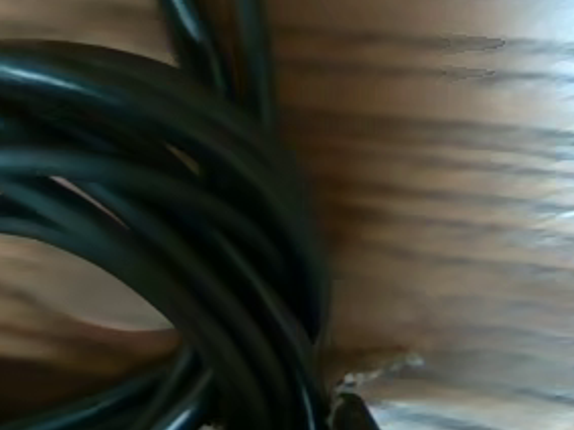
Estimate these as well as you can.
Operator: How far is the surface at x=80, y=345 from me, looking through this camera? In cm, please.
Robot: 11.3
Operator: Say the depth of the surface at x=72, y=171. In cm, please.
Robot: 8.4
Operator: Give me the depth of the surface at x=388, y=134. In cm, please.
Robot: 9.4
